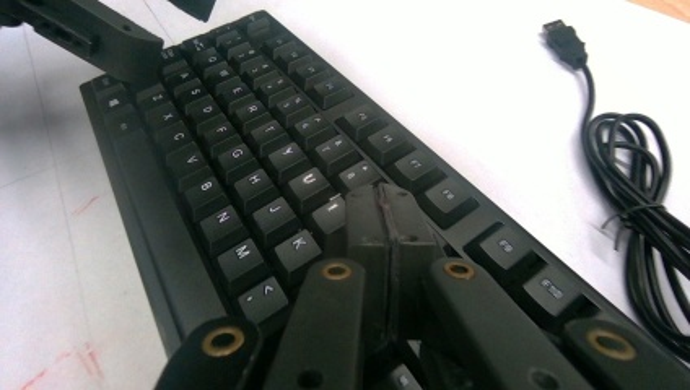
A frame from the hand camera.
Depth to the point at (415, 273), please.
Approximately 3.1 in.

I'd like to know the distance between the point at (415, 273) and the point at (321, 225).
Best guess: 2.4 in.

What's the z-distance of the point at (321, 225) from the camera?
Close to 5.3 in.

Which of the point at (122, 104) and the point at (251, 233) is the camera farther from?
The point at (122, 104) is further away.

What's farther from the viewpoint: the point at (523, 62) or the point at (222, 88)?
I think the point at (523, 62).

